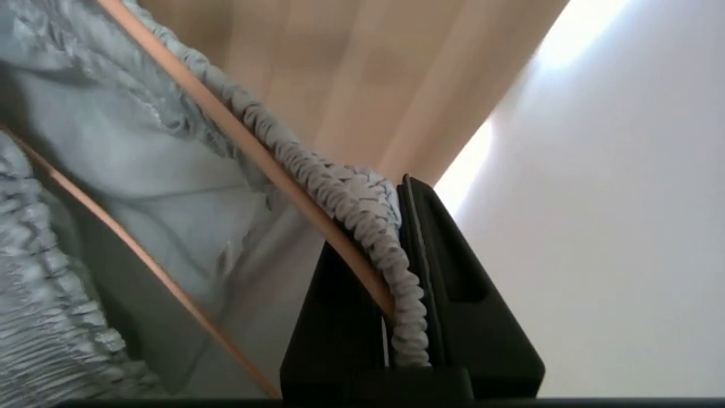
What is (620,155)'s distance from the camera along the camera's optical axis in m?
0.664

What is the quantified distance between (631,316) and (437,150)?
1.857ft

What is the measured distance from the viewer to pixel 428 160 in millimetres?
1019

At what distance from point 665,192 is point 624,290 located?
7.48 inches

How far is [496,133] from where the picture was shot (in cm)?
87.9

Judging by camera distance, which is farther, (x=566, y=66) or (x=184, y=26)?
(x=566, y=66)

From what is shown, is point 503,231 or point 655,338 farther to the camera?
point 503,231

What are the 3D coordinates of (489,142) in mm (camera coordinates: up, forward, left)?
(153, 896, -324)

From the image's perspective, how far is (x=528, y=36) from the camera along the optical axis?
2.421 feet

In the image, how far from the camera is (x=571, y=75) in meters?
0.732

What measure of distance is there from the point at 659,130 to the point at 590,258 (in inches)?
10.20

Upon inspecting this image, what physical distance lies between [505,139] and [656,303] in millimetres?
436

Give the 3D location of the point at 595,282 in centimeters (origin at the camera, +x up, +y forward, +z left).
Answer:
(-15.4, 70.5, -46.4)

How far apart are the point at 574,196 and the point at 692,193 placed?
18.5 centimetres

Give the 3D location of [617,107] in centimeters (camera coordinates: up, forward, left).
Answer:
(18.0, 66.6, -48.2)

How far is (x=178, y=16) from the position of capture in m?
0.493

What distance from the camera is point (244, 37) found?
555mm

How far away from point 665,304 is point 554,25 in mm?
566

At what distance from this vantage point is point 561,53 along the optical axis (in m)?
0.747

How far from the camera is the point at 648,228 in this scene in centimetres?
63.0

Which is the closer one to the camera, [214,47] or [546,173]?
[214,47]
